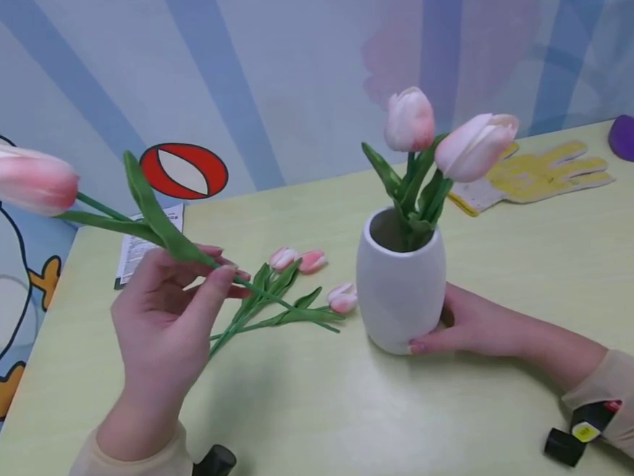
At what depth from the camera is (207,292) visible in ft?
0.89

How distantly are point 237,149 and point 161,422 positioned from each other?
43.4cm

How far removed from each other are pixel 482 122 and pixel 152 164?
529mm

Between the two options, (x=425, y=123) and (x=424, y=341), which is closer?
(x=425, y=123)

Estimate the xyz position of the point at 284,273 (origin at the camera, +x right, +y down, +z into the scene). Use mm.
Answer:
(-46, 56, 529)

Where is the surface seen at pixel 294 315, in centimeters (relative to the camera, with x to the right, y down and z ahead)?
(-3.1, 11.5, 50.9)

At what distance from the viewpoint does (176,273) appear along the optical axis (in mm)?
298

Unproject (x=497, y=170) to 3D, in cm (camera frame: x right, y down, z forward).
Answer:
(28.3, -11.7, 59.5)

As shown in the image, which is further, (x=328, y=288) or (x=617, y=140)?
(x=617, y=140)

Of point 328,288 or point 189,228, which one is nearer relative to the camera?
point 328,288

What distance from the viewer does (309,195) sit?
62.7 cm

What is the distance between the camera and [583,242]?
499 millimetres

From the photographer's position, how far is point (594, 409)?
0.34 meters

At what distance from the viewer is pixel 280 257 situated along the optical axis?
21.52 inches

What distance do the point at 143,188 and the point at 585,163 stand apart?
632mm

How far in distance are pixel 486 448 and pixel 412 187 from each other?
12.20 inches

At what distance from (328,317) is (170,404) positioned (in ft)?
0.83

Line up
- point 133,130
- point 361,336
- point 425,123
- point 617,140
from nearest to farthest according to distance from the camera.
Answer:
point 425,123 → point 361,336 → point 133,130 → point 617,140

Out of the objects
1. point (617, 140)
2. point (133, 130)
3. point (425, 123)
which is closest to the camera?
point (425, 123)

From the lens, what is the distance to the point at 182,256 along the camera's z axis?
9.93 inches

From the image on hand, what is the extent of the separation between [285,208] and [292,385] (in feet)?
1.00

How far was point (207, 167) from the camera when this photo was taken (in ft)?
2.02

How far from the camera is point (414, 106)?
9.24 inches
